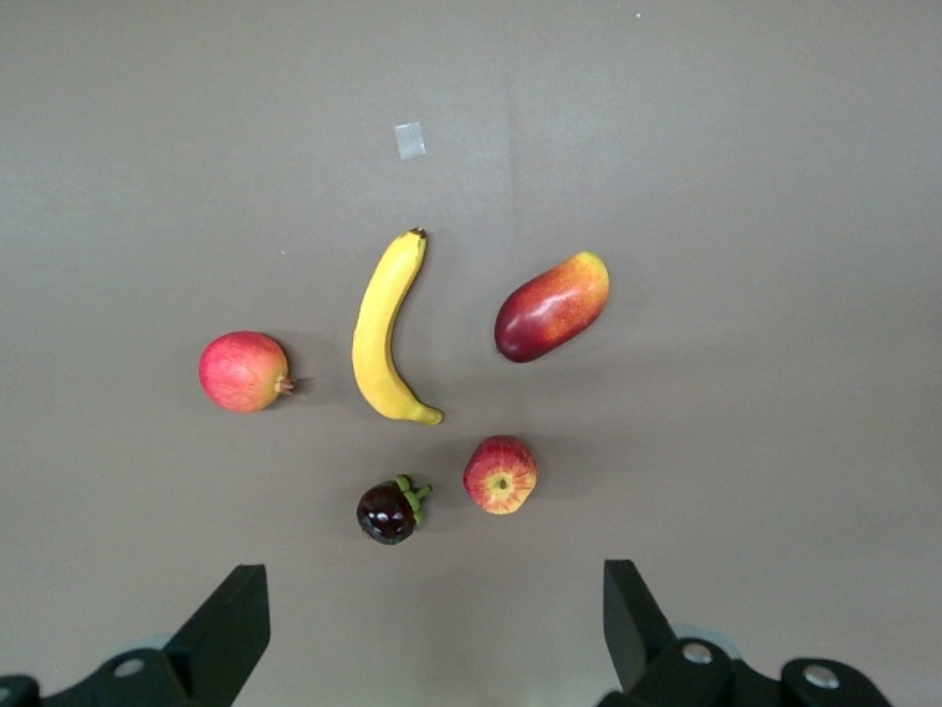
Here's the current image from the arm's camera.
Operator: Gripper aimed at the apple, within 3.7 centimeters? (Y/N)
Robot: N
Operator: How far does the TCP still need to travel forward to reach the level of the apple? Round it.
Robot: 36 centimeters
